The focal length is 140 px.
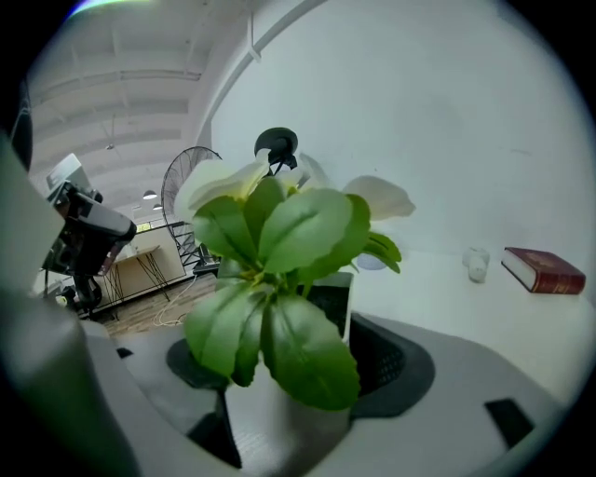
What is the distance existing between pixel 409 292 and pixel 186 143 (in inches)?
137.09

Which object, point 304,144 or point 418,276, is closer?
point 418,276

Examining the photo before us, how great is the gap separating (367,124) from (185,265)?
9.021 feet

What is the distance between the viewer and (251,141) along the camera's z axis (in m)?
0.767

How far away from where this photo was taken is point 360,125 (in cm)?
36.3

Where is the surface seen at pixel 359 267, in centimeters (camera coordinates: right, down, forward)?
(14.9, 6.5, 31.8)

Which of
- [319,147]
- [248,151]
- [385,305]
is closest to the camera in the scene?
[385,305]

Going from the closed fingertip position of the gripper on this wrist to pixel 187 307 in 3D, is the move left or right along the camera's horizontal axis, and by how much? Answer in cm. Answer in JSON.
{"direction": "left", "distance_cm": 121.5}

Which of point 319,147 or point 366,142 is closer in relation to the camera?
point 366,142

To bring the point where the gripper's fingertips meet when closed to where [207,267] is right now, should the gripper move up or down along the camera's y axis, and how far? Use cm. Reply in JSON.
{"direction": "down", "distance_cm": 10.4}

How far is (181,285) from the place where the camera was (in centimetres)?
172.4

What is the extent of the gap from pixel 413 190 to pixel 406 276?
252mm

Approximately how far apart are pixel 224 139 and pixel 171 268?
6.353 feet

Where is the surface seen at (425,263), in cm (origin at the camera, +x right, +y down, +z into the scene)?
(31.1, 5.4, 27.2)

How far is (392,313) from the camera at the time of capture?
17.0cm

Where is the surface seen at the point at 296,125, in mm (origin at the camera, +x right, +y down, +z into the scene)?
(-6, -519, 524)

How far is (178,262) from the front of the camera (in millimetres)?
1783

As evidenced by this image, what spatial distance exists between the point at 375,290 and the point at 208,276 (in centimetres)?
247.7

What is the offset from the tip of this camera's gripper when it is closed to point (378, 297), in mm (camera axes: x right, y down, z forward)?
(144, 43, 104)

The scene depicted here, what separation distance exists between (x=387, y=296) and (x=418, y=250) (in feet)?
0.829

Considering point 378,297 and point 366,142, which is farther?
point 366,142

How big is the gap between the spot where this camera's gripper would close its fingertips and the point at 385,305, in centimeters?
17.4

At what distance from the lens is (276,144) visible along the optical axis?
1.210 feet

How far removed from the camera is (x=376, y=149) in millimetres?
359

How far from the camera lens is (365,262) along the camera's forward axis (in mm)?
314

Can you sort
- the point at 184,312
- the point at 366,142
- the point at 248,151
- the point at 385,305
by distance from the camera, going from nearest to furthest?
the point at 385,305
the point at 366,142
the point at 248,151
the point at 184,312

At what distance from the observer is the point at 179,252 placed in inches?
71.42
